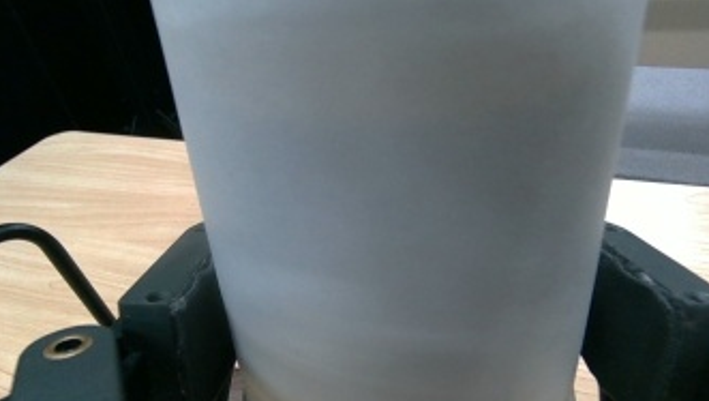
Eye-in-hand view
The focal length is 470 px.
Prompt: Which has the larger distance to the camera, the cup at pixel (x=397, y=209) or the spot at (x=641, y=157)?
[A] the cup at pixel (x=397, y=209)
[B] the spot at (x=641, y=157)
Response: B

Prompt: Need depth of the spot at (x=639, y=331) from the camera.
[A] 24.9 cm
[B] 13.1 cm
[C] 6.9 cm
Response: C

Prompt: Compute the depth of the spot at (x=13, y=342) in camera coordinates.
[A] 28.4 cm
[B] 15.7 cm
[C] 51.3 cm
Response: A

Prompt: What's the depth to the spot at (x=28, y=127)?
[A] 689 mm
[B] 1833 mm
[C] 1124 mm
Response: C

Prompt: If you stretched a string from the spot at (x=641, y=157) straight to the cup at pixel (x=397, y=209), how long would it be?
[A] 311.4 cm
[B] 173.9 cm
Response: B

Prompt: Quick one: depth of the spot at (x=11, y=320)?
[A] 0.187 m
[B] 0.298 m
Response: B

